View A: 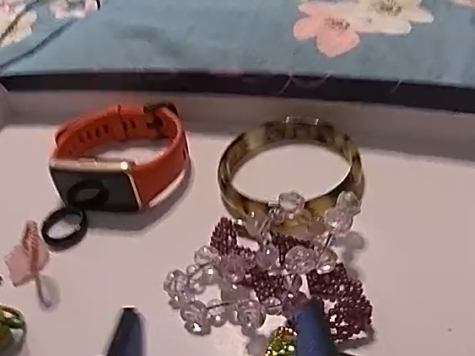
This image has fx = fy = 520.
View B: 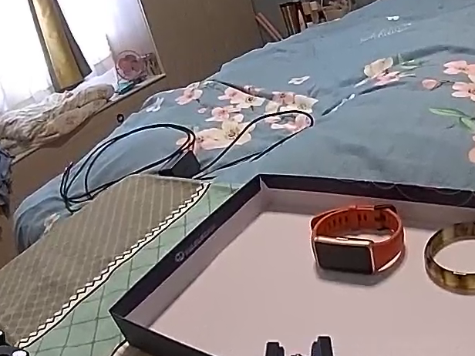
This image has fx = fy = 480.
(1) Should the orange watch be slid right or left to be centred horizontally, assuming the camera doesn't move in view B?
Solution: left
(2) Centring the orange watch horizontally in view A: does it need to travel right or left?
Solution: right
